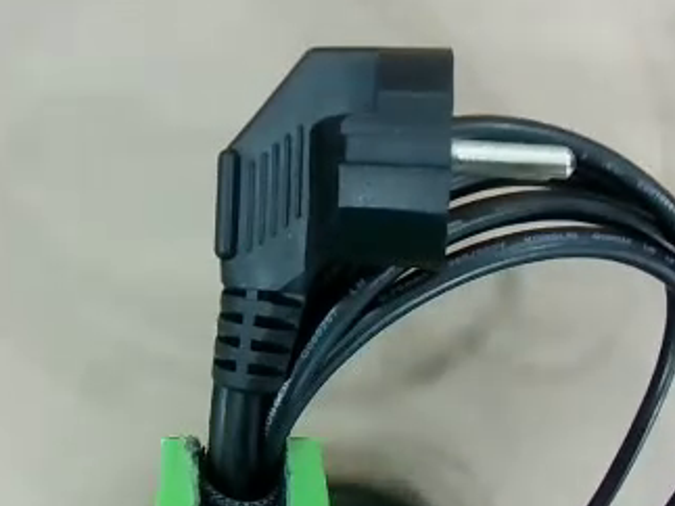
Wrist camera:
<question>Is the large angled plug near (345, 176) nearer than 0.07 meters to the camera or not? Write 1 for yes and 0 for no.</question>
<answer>0</answer>
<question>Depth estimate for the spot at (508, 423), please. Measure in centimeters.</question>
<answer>24.9</answer>
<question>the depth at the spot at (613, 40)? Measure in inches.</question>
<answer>8.4</answer>
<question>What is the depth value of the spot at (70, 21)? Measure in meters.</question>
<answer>0.190</answer>
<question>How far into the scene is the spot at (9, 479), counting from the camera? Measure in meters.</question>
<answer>0.231</answer>
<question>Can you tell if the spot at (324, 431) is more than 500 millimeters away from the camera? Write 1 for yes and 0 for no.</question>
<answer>0</answer>
